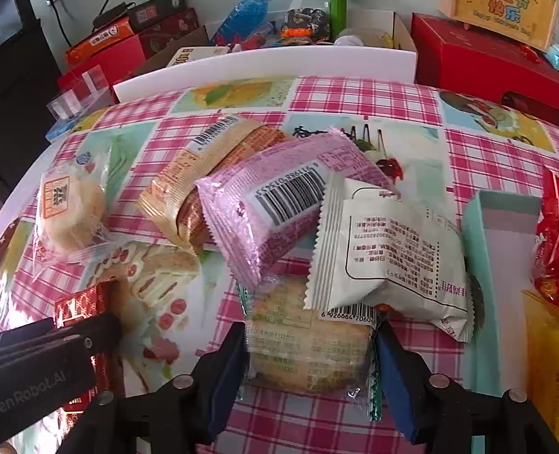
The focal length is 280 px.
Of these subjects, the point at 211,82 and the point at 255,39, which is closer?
the point at 211,82

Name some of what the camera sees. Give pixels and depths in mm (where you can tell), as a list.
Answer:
- clear-wrapped round biscuit pack [309, 345]
- teal tray [486, 290]: 93 mm
- pink packet [277, 202]: 118 mm
- white packet [393, 261]: 100 mm

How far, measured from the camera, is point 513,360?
8.7cm

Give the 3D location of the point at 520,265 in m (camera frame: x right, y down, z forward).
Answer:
(0.135, 0.018, 0.113)

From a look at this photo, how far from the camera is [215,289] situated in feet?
0.469

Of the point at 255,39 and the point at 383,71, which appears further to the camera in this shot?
the point at 255,39

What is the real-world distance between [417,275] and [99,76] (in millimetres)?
631

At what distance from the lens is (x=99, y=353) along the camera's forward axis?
11.1cm

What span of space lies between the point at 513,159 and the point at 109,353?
11.99 inches

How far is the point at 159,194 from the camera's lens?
0.479ft

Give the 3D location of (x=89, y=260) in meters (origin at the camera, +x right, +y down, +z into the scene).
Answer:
(-0.143, 0.021, 0.173)

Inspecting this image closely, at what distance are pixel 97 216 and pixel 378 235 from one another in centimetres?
18.1

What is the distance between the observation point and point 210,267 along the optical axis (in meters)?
0.151

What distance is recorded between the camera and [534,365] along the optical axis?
81 millimetres

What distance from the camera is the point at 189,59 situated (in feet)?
1.278

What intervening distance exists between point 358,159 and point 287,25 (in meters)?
0.426

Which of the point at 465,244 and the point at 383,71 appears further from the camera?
the point at 383,71

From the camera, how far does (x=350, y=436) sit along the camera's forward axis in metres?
0.090
